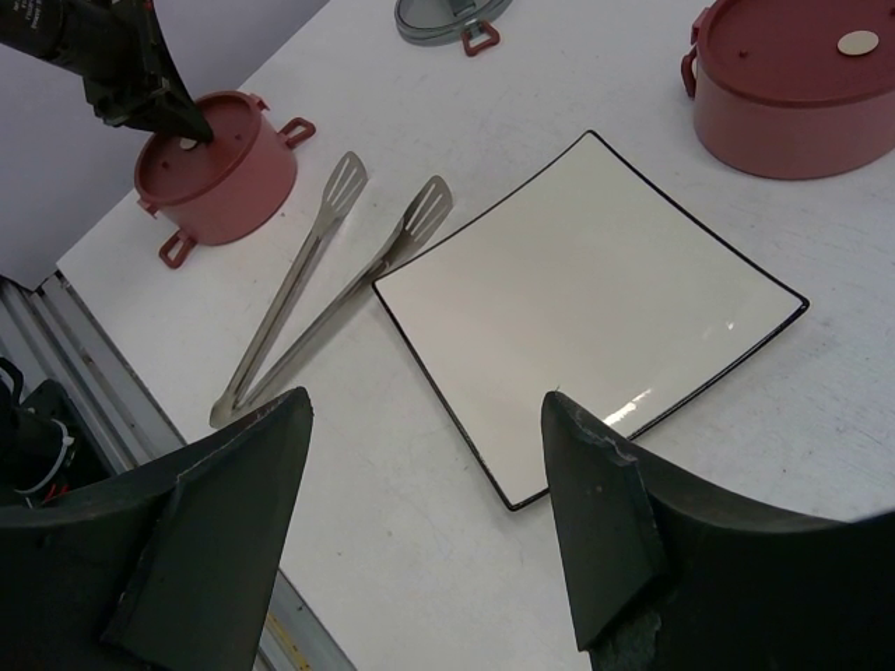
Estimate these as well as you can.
How far forward, along the gripper's axis, is the square plate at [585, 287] from the tips of the jaws? Roughly is fine. Answer in a sentence.
The forward distance from the fingertips along the gripper's pointing direction to the square plate is 8 in.

How far sideways must you move the gripper to be aligned with the square plate? Roughly is fine. Answer in a sentence.
The left/right gap between the gripper fingers and the square plate measures 4 in right.

